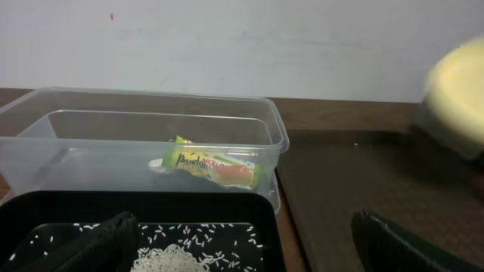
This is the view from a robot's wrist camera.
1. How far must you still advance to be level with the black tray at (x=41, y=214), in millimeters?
~124 millimeters
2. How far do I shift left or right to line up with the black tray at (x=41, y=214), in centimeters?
Left by 21.5 centimeters
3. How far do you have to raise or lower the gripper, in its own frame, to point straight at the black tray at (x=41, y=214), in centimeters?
Down by 11.5 centimeters
